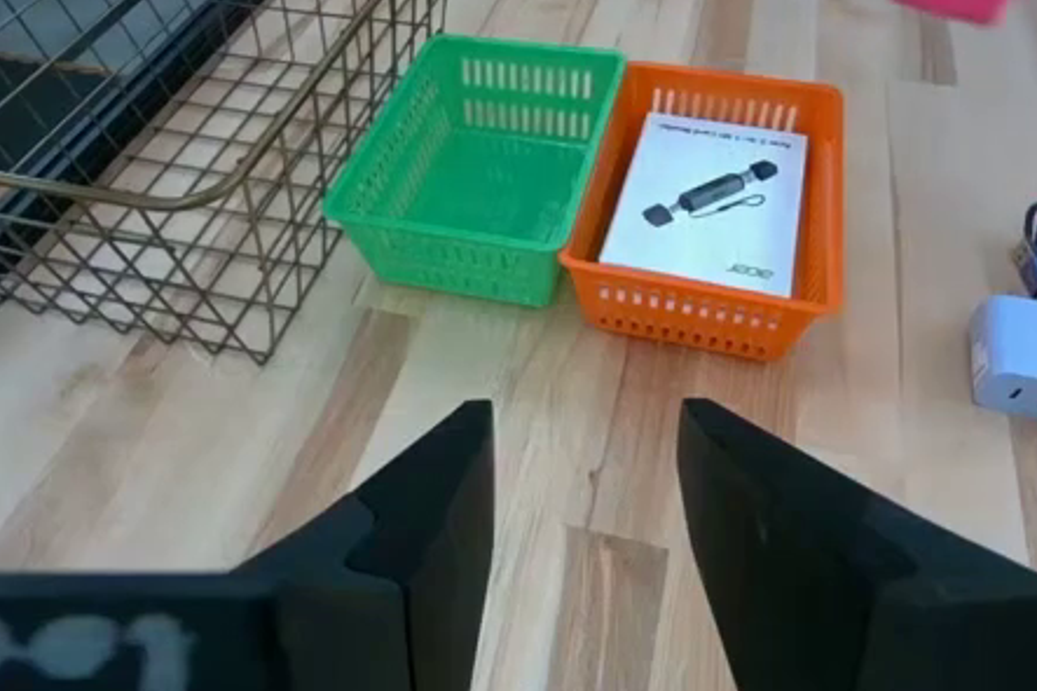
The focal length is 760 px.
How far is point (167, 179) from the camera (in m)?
0.443
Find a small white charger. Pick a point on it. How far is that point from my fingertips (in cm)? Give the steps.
Where the fingertips would meet: pixel (595, 436), depth ≈ 11.0 cm
Small white charger: pixel (1031, 343), depth ≈ 32.1 cm
Forward = object depth - fingertip depth = 32.1 - 11.0 = 21.1 cm
Right of the fingertips ≈ 20.6 cm
Down from the fingertips ≈ -0.2 cm
Distance = √(forward² + right² + down²) = √(21.1² + 20.6² + (-0.2)²) = 29.5 cm
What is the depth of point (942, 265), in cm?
38.9
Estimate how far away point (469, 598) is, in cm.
8.4
